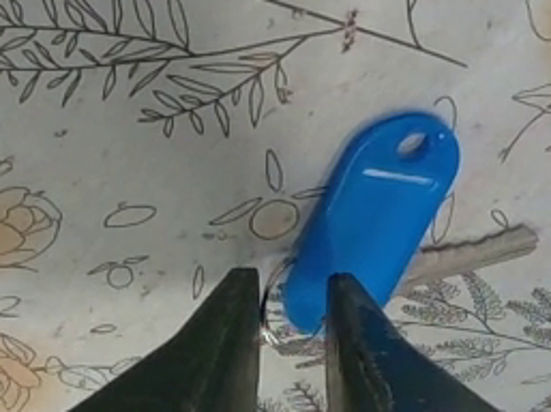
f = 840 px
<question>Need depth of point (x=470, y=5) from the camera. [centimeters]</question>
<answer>12.8</answer>
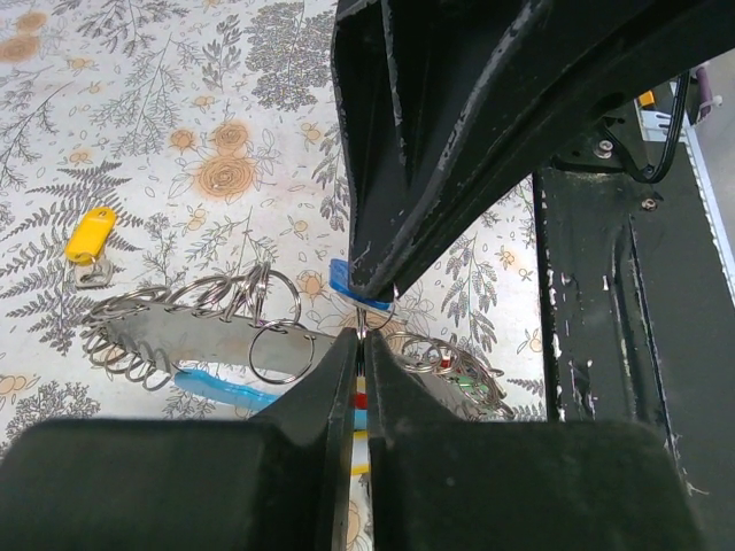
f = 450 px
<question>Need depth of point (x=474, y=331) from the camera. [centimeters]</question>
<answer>28.2</answer>
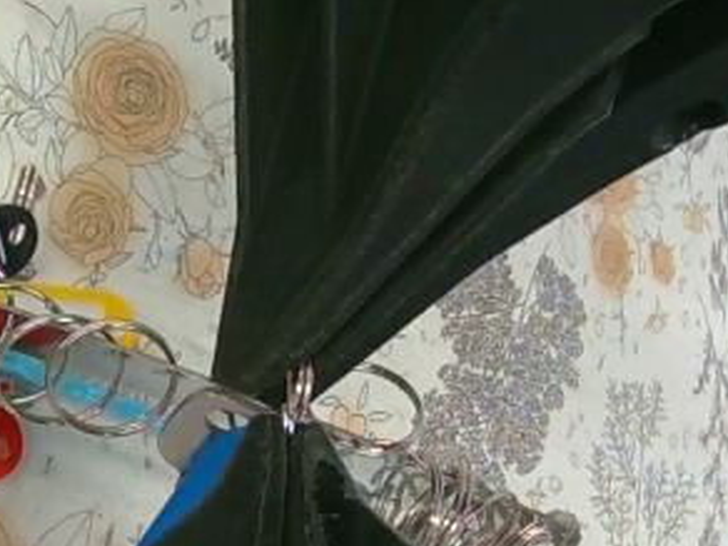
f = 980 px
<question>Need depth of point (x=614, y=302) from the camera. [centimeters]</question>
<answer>44.0</answer>
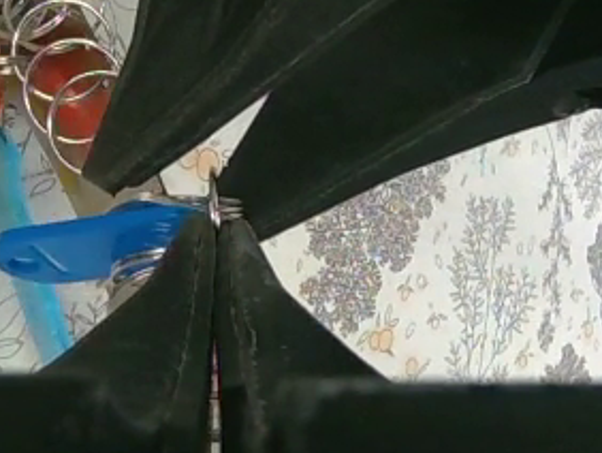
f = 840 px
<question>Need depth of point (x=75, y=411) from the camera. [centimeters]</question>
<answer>3.4</answer>
